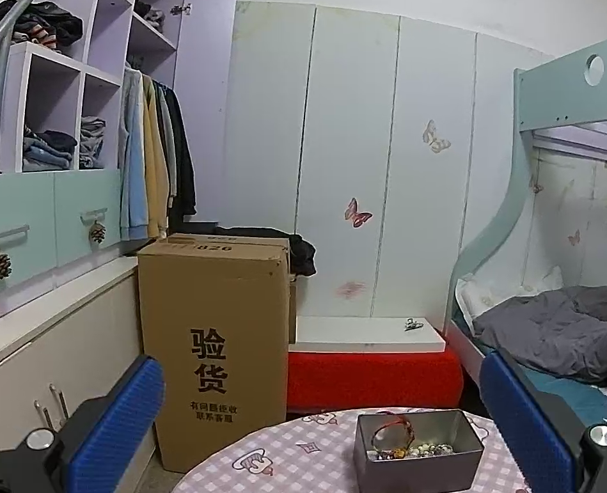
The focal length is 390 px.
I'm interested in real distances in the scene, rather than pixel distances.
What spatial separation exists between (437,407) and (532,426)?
1729 mm

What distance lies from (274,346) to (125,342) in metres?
0.442

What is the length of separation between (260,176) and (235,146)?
175 mm

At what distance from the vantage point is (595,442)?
0.058 metres

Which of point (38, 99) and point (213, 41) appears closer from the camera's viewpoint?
point (38, 99)

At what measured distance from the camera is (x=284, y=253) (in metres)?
1.168

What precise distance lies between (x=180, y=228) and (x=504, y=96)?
64.15 inches

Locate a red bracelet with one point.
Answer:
[393,432]

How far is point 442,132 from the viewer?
1697 millimetres

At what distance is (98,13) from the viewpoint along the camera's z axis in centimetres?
104.1

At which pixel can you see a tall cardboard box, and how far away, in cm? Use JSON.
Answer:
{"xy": [216, 342], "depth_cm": 112.6}

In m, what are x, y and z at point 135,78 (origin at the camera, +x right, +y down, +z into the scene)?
(-0.562, -0.553, 1.148)

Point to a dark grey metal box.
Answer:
(418, 456)

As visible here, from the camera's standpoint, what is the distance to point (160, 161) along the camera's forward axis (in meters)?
1.281

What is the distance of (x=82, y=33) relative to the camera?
84.2 cm

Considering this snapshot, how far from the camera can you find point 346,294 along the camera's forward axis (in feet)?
6.040

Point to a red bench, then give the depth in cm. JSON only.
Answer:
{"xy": [370, 379], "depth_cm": 153.1}

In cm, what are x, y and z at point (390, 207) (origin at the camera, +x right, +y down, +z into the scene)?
(39.4, -17.8, 176.5)

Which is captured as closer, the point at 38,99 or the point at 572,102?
the point at 38,99

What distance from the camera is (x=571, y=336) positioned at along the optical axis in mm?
1219

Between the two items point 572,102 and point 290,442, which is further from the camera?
point 572,102
